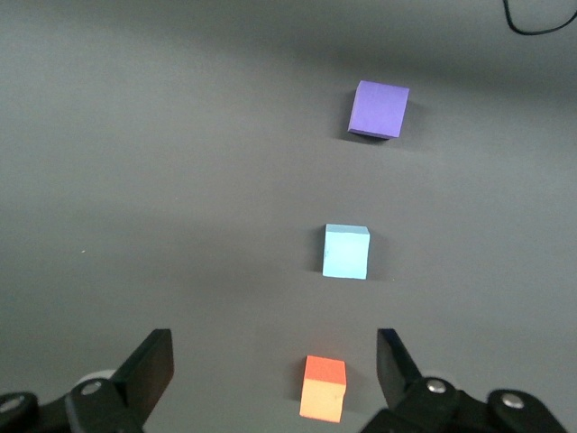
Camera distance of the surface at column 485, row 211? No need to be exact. 50 cm
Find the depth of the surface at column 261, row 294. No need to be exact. 56 cm
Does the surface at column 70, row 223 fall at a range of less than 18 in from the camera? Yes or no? no
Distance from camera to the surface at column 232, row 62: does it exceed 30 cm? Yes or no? yes
